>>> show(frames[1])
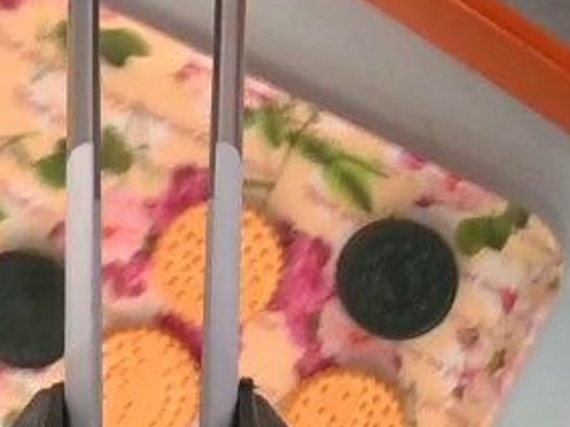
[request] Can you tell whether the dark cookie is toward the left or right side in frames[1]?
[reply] Right
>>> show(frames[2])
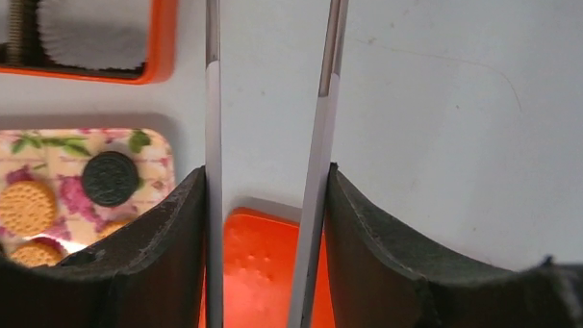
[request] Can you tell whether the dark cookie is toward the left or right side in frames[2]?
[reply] Left
